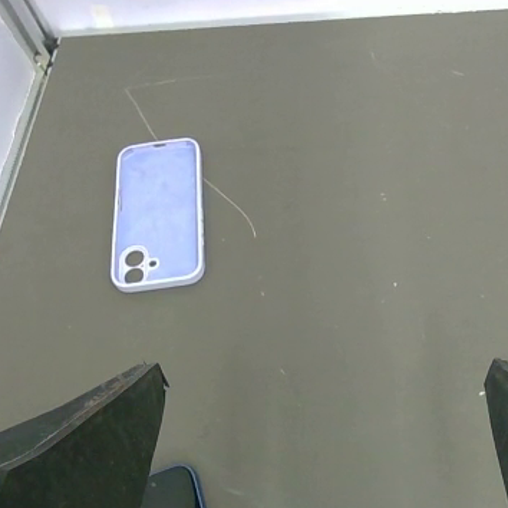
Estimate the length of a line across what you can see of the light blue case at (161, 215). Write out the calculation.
Physical size ~ 8.1 cm
Opposite edges: (114, 215), (203, 215)
Size in the image = 203 - 114 = 89 px
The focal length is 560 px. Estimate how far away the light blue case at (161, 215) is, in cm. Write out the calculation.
Depth = focal length * physical size / size in the image = 560 * 8.1 / 89 = 51.0 cm
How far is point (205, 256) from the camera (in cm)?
47.0
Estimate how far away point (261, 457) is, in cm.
38.9
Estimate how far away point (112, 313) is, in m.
0.452
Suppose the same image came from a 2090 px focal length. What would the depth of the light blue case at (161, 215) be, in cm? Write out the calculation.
Depth = focal length * physical size / size in the image = 2090 * 8.1 / 89 = 190.2 cm
